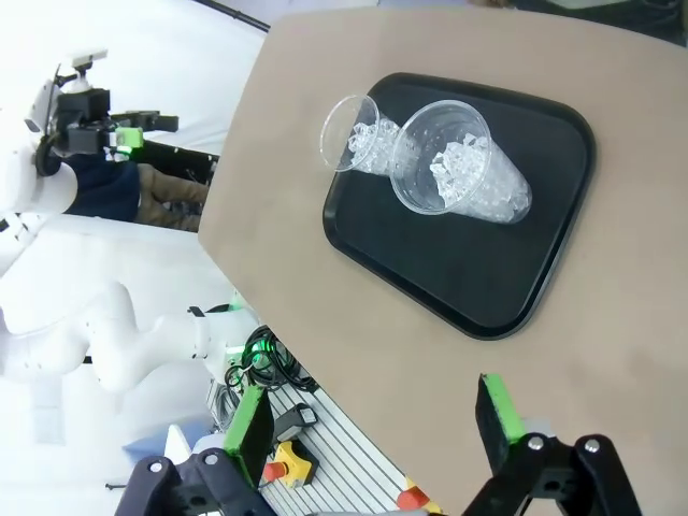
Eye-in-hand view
From the camera, how far is the spot at pixel (47, 397)? Approximately 55.9in.
I'm trying to tell which is farther from the camera, the spot at pixel (532, 392) or the spot at pixel (63, 299). That would be the spot at pixel (63, 299).
What's farther from the viewpoint: the spot at pixel (433, 301) or the spot at pixel (52, 429)? the spot at pixel (52, 429)
What depth does the camera see the spot at pixel (343, 235) at? Approximately 23.8in.
